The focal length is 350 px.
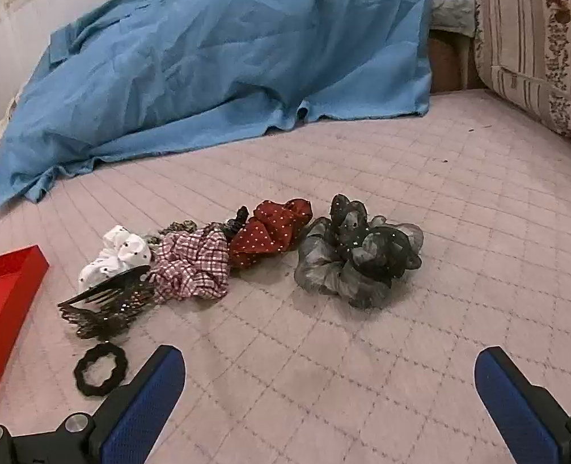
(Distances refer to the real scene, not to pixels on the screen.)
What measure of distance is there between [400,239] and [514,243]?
130 millimetres

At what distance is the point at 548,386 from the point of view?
0.164m

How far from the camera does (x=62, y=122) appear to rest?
576 millimetres

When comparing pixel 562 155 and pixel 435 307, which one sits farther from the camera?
pixel 562 155

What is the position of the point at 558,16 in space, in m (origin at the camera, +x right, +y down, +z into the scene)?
(0.376, -0.322, 0.309)

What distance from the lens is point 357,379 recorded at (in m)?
0.211

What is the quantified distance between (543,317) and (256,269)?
0.821 ft

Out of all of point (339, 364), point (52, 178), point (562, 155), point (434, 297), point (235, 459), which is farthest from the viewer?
point (52, 178)

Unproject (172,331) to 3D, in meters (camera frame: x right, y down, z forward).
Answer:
(-0.097, 0.082, 0.276)

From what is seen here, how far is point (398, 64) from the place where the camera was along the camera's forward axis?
0.541m

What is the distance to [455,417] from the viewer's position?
0.565 ft

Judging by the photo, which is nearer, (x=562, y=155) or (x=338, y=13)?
(x=562, y=155)

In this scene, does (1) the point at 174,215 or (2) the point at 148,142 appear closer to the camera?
(1) the point at 174,215

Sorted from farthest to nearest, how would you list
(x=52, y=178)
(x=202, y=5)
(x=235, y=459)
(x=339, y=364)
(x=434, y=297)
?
(x=52, y=178) > (x=202, y=5) > (x=434, y=297) > (x=339, y=364) > (x=235, y=459)

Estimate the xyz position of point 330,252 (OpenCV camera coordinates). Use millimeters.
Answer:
(35, 16, 267)

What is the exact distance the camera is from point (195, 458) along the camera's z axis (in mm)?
184

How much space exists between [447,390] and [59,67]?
1.011 meters

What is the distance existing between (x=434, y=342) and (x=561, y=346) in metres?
0.100

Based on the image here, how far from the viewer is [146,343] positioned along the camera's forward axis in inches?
10.65

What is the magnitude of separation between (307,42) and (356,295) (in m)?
0.477

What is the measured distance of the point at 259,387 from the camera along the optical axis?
0.221 metres

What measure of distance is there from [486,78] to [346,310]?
0.590 m

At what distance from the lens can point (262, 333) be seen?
0.259m
